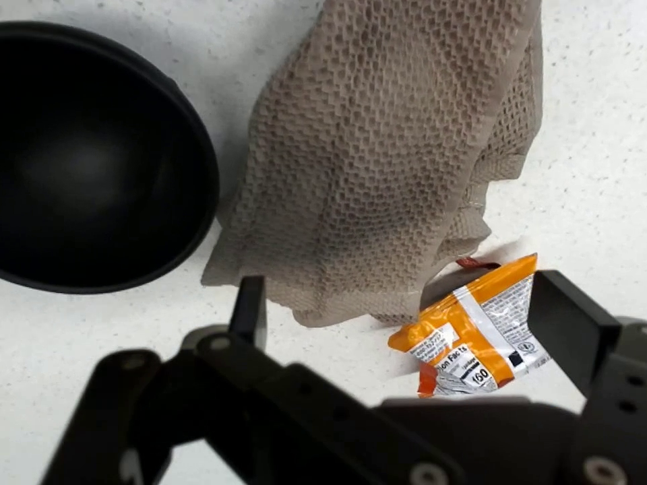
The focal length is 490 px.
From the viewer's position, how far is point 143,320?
0.324 meters

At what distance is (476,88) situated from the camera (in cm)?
22.5

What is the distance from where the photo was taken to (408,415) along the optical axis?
0.095m

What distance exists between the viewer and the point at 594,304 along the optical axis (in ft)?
0.447

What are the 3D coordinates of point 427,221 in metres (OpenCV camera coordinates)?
(0.055, -0.011, 0.263)

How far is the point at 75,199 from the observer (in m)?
0.244

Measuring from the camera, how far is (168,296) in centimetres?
31.5

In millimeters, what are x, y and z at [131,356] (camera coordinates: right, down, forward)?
(-42, 25, 107)

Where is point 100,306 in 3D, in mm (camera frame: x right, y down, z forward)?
(-142, 41, 311)

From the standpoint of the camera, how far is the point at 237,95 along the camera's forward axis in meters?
0.251

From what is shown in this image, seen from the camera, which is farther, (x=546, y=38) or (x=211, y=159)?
(x=546, y=38)

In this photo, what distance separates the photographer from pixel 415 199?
25.1 cm

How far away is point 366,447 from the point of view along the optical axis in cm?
7.7

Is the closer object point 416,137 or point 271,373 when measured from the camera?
point 271,373

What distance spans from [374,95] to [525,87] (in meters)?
0.092

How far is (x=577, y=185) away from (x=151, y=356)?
303 millimetres

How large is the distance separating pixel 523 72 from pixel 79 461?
25.2cm

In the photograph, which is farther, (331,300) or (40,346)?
(40,346)

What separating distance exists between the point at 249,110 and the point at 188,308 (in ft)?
0.463

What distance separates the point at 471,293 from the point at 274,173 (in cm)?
17.1

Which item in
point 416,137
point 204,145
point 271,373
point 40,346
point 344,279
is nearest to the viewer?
point 271,373

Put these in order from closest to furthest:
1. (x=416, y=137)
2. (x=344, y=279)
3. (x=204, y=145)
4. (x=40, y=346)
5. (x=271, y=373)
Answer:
(x=271, y=373) < (x=204, y=145) < (x=416, y=137) < (x=344, y=279) < (x=40, y=346)

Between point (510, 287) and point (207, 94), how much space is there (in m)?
0.232
